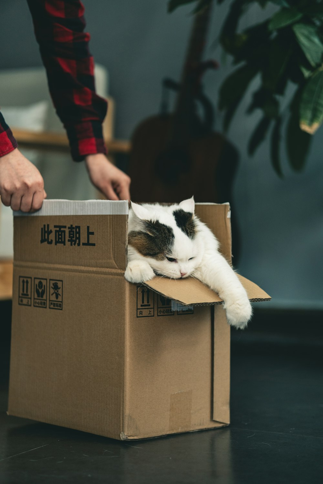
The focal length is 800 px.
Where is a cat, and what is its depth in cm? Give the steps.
Position in the image: (182, 254)
Edge pixels: (129, 212), (251, 309)
Span in pixels = sqrt((251 - 129)^2 + (309 - 212)^2) = 156 px
Real span ≈ 28.0 cm
Distance = focal length * real span / span in pixels = 800 * 28.0 / 156 = 143.6 cm
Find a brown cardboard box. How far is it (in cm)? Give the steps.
Position in the image: (113, 330)
Edge pixels: (14, 221), (207, 427)
Span in pixels = sqrt((207 - 14)^2 + (427 - 221)^2) = 282 px
Real span ≈ 50.9 cm
Distance = focal length * real span / span in pixels = 800 * 50.9 / 282 = 144.4 cm
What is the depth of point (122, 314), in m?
1.375
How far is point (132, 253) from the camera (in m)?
1.449
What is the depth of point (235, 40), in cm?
202.6
